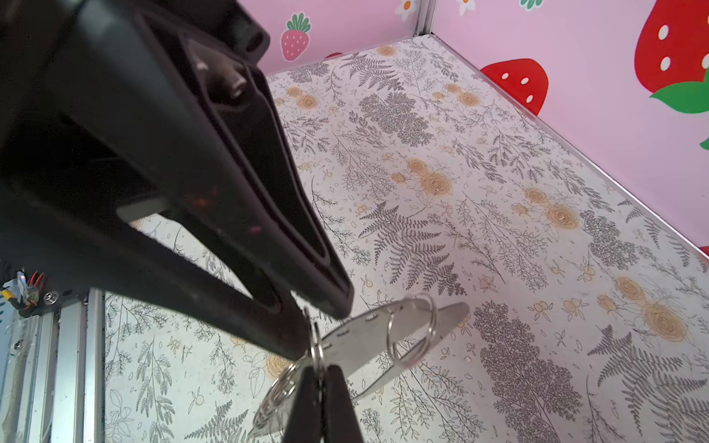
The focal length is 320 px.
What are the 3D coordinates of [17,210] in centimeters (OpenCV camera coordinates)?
(-7.0, -0.2, 6.0)

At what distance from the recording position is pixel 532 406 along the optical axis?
0.34m

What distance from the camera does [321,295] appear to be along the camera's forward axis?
0.09 m

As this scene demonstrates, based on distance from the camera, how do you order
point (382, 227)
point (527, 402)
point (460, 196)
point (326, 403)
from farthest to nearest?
point (460, 196), point (382, 227), point (527, 402), point (326, 403)

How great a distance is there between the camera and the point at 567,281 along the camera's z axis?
1.383ft

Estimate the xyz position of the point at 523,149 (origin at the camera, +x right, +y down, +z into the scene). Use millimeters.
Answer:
(272, -111, 546)

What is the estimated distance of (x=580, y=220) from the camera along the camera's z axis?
47.4cm

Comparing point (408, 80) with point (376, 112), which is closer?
point (376, 112)

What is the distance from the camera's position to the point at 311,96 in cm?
59.8

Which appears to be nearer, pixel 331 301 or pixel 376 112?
pixel 331 301

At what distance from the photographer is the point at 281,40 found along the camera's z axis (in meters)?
0.66

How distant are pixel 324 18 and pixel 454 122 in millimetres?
358

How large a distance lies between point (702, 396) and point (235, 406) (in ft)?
1.52

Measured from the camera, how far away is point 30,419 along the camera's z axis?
294mm

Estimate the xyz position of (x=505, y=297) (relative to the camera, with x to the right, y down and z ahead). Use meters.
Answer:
(0.176, 0.083, 0.404)

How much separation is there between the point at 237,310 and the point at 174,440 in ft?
1.02

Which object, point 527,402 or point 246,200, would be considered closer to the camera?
point 246,200

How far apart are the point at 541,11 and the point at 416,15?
0.999ft

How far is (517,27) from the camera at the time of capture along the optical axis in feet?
1.96

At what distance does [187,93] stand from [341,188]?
1.383 feet

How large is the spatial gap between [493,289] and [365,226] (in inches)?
6.72

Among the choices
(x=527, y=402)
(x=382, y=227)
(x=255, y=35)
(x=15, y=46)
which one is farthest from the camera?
(x=382, y=227)

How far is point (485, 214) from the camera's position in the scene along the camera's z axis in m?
0.47
